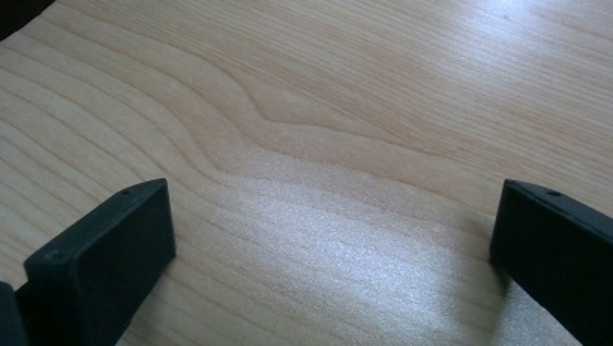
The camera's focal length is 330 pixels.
**Question:** For this image, determine the depth of pixel (585, 316).
**Answer:** The camera is 0.062 metres from pixel (585, 316).

**Question:** Need the farther of pixel (59, 32) and pixel (204, 180) from the camera.
**Answer:** It's pixel (59, 32).

**Question:** Estimate the real-world distance between pixel (59, 32) and pixel (585, 316).
**Answer:** 0.195 metres or so.

**Question:** Looking at this photo, what's the depth of pixel (432, 56)?
**Answer:** Roughly 0.131 metres.

**Question:** Need depth of pixel (405, 32) from the camera.
**Answer:** It's about 0.137 metres away.

**Question:** What distance is pixel (237, 113) from the camera at?
**Answer:** Depth: 0.118 metres.

**Question:** Looking at this photo, what's the depth of pixel (522, 77)?
**Answer:** 0.126 metres or so.

